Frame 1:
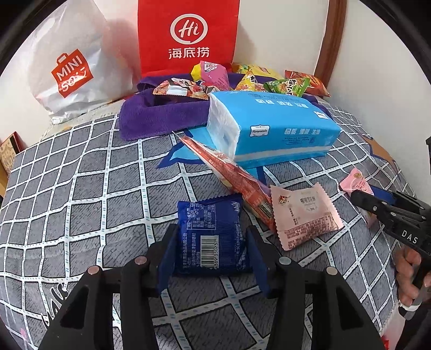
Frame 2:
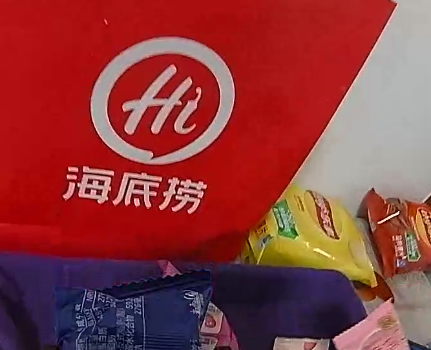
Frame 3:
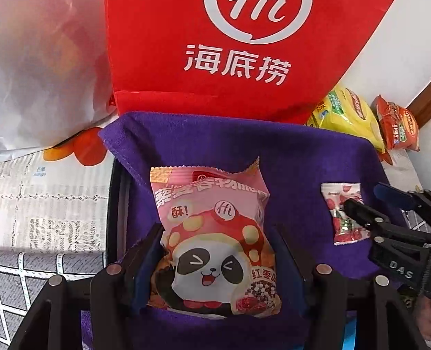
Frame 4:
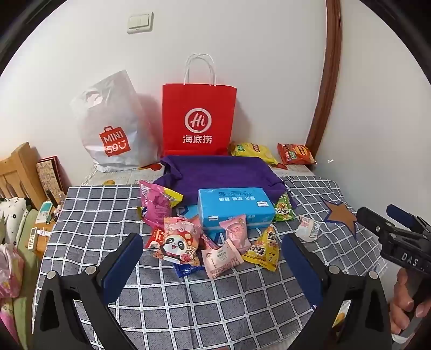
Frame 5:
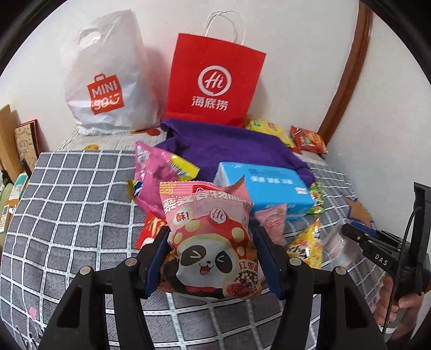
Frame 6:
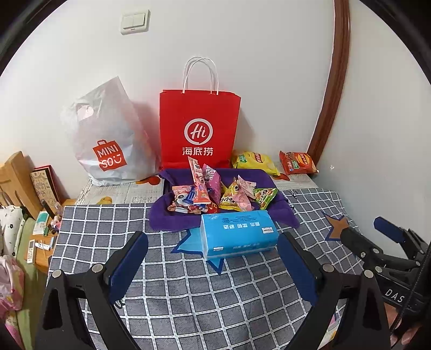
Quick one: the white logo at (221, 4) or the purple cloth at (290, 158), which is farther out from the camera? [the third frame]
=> purple cloth
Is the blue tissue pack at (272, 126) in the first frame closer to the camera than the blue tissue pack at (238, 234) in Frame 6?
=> Yes
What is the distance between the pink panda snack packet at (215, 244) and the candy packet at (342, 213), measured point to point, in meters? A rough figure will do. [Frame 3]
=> 0.17
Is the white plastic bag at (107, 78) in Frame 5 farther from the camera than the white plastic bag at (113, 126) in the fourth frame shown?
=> No
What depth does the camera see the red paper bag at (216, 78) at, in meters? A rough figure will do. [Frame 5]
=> 0.36
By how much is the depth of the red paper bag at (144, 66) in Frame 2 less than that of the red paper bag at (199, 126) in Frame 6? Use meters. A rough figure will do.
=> 0.26
